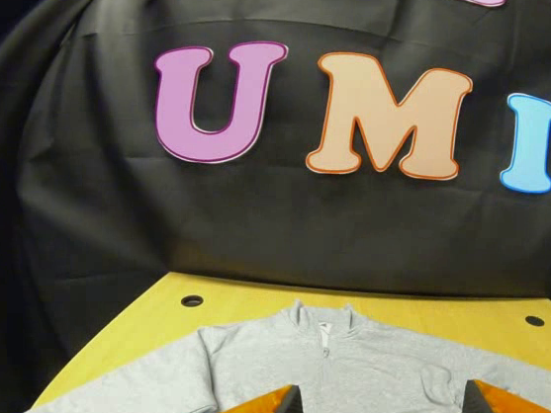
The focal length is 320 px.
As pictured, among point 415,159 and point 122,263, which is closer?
point 415,159

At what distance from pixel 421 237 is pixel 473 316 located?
0.792 feet

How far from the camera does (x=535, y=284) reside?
0.597m

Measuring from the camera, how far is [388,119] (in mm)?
591

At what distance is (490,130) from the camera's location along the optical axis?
55.7 cm

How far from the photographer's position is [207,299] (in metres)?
0.673

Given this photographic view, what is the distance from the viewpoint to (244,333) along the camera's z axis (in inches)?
21.02

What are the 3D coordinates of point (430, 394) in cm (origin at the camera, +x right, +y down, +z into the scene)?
(20.2, 30.6, 33.5)

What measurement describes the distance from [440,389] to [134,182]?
2.583ft

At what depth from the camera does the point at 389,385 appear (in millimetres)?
377

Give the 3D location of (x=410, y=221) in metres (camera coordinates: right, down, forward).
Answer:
(0.285, 0.034, 0.630)

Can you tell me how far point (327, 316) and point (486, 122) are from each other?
58.3cm

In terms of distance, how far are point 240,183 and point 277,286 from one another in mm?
286

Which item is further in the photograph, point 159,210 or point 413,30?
point 159,210

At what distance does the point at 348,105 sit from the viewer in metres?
0.597

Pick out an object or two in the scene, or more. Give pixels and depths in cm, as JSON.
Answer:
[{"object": "grey zip-neck sweatshirt", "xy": [357, 404], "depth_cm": 34.4}]

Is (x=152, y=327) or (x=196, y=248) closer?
(x=152, y=327)

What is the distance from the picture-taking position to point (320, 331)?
0.535m
